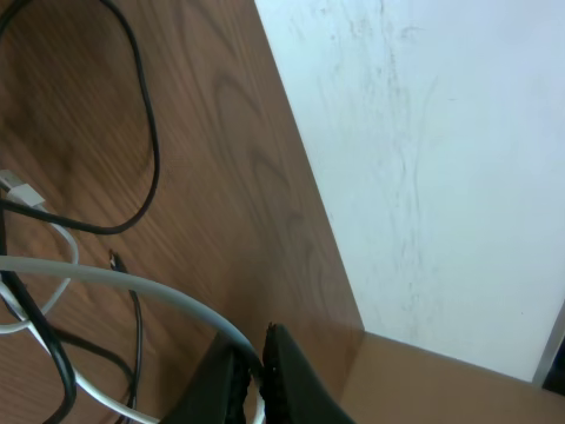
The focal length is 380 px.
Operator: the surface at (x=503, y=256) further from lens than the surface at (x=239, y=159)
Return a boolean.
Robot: true
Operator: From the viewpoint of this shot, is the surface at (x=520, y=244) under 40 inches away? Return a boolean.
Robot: true
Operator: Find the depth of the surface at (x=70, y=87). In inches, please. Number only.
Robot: 10.2
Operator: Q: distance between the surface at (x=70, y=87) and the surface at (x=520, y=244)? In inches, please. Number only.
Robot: 22.6
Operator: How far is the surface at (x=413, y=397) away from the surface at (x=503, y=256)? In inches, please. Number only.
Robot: 18.0
